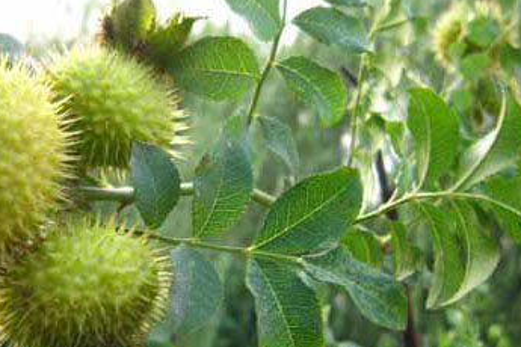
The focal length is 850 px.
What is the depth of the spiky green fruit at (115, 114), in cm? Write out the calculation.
Opposite edges: (81, 45), (126, 168)
Physical size ≈ 2.4 cm
Size in pixels = √((126 - 81)² + (168 - 45)²) = 131 px
Distance = focal length · physical size / size in pixels = 850 · 2.4 / 131 = 15.6 cm
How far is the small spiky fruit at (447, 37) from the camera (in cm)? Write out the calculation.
Opposite edges: (463, 1), (435, 59)
Physical size ≈ 2.1 cm
Size in pixels = √((463 - 435)² + (59 - 1)²) = 64 px
Distance = focal length · physical size / size in pixels = 850 · 2.1 / 64 = 27.9 cm
